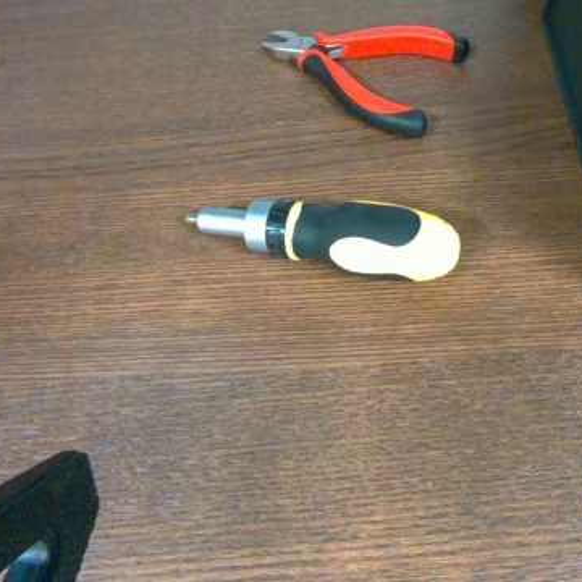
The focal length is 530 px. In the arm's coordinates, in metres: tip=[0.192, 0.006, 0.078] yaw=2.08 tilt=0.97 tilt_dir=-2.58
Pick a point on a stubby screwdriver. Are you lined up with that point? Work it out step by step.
Stubby screwdriver: at (345, 241)
Where the gripper would land, going straight down: (361, 528)
Error right in the picture ≈ -0.005 m
Error up in the picture ≈ 0.098 m
Picture right, in the arm's axes = (cos(yaw), sin(yaw)) = (cos(2.08), sin(2.08)) = (-0.487, 0.873)
Picture up, in the arm's axes = (-sin(yaw), cos(yaw)) = (-0.873, -0.487)
Move = error right * picture right + error up * picture up = -0.005 * (-0.487, 0.873) + 0.098 * (-0.873, -0.487) = (-0.083, -0.052) m
New position = tip + move = (0.192, 0.006) + (-0.083, -0.052) = (0.109, -0.046) m
Distance to move = sqrt((-0.083)^2 + (-0.052)^2) = 0.098 m
Lined up (within 0.02 m)? 0.098 >= 0.02, so no
